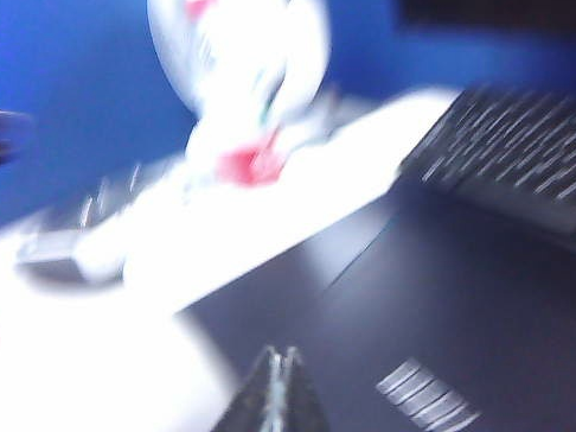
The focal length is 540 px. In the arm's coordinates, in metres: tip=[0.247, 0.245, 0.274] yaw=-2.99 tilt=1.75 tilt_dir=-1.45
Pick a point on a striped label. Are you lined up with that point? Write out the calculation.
Striped label: pixel (424, 394)
Going straight down, the gripper lands: below the image
Offset right in the image ≈ 0.029 m
Offset up in the image ≈ 0.149 m
Image right, in the arm's axes = (cos(yaw), sin(yaw)) = (cos(-2.99), sin(-2.99)) = (-0.989, -0.151)
Image up, in the arm's axes = (-sin(yaw), cos(yaw)) = (0.151, -0.989)
Move = offset right × image right + offset up × image up = 0.029 × (-0.989, -0.151) + 0.149 × (0.151, -0.989) = (-0.006, -0.152) m
Goal = tip + move = (0.247, 0.245) + (-0.006, -0.152) = (0.241, 0.093) m
Distance to move = √((-0.006)² + (-0.152)²) = 0.152 m
Lined up (within 0.02 m)? 0.152 ≥ 0.02, so no
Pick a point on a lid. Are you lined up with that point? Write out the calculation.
Lid: pixel (501, 338)
Going straight down, the gripper lands: below the image
Offset right in the image ≈ 0.079 m
Offset up in the image ≈ 0.180 m
Image right, in the arm's axes = (cos(yaw), sin(yaw)) = (cos(-2.99), sin(-2.99)) = (-0.989, -0.151)
Image up, in the arm's axes = (-sin(yaw), cos(yaw)) = (0.151, -0.989)
Move = offset right × image right + offset up × image up = 0.079 × (-0.989, -0.151) + 0.180 × (0.151, -0.989) = (-0.051, -0.190) m
Goal = tip + move = (0.247, 0.245) + (-0.051, -0.190) = (0.196, 0.055) m
Distance to move = √((-0.051)² + (-0.190)²) = 0.197 m
Lined up (within 0.02 m)? 0.197 ≥ 0.02, so no
